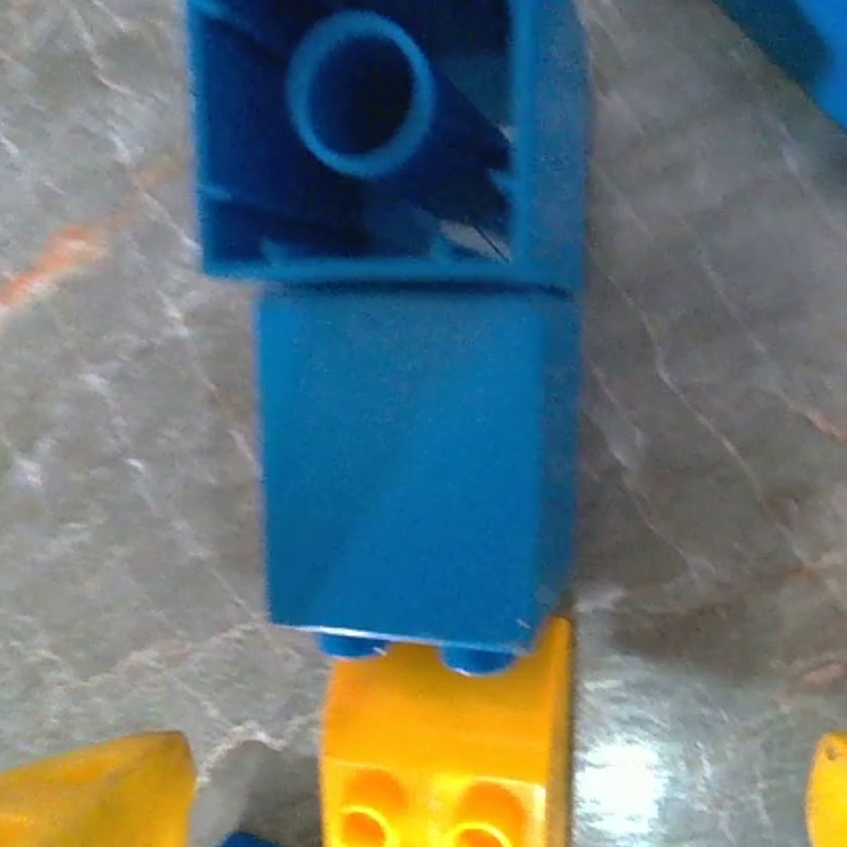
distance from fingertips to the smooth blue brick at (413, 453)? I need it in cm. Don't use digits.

four centimetres

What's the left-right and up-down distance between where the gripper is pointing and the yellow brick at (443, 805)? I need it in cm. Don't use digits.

left: one centimetre and down: one centimetre

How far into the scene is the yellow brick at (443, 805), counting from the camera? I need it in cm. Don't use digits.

ten centimetres

